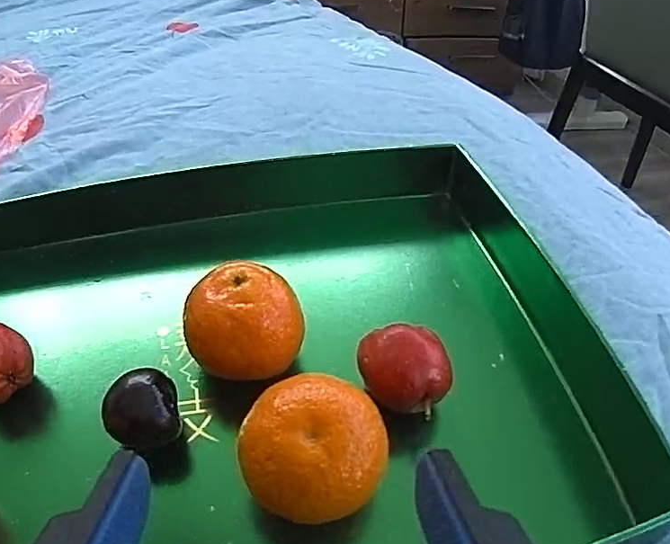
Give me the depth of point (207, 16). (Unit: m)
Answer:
Somewhere near 0.66m.
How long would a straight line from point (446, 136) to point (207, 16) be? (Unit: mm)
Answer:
approx 444mm
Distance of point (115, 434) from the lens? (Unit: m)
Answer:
That's 0.17m.
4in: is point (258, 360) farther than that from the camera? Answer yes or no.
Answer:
Yes
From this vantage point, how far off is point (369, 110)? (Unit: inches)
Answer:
I'd say 16in.
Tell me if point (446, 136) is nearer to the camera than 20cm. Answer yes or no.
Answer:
No
